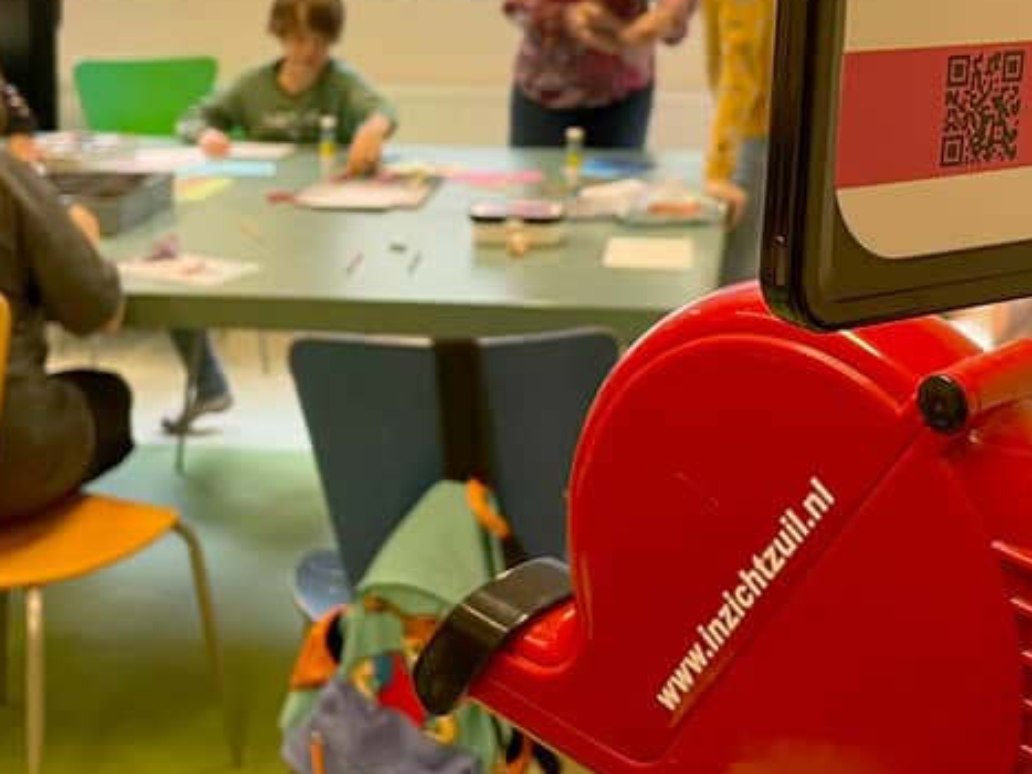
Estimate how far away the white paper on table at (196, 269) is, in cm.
302.1
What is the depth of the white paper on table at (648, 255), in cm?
323.0
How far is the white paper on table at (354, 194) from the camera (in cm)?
373.6
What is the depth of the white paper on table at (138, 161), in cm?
405.9
